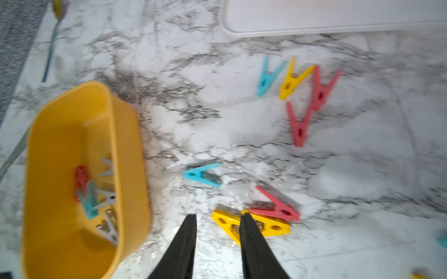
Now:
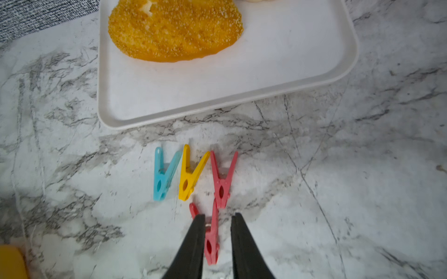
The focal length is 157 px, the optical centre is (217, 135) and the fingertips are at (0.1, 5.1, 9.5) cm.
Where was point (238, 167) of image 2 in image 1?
[335, 85]
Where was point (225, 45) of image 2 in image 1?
out of view
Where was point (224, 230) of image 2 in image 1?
[311, 129]
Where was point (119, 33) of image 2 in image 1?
out of view
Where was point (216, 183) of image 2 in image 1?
[316, 90]
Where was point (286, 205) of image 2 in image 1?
[375, 121]
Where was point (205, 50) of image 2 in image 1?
out of view
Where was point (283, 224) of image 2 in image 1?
[368, 134]
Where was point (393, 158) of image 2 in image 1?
out of view
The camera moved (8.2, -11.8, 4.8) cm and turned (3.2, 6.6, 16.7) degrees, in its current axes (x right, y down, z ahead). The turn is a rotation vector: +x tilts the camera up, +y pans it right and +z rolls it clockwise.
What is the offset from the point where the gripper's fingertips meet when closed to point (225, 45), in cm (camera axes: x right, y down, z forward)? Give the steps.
Match in image 1: out of view, so can't triangulate
Depth by eye ≈ 18.3 cm
Right of the camera ≈ 0.9 cm
Down from the camera ≈ -9.8 cm
From the fingertips = (right, down, depth) − fingertips = (0.9, -9.8, 18.3) − (0.1, 5.1, 9.5) = (0.8, -14.9, 8.8) cm
Would the fingertips close on that exact spot? no
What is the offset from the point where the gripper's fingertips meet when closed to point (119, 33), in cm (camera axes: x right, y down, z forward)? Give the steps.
Match in image 1: out of view, so can't triangulate
Depth by eye ≈ 18.3 cm
Right of the camera ≈ -11.5 cm
Down from the camera ≈ -11.1 cm
From the fingertips = (right, down, depth) − fingertips = (-11.5, -11.1, 18.3) − (0.1, 5.1, 9.5) = (-11.6, -16.2, 8.8) cm
Would the fingertips close on that exact spot? no
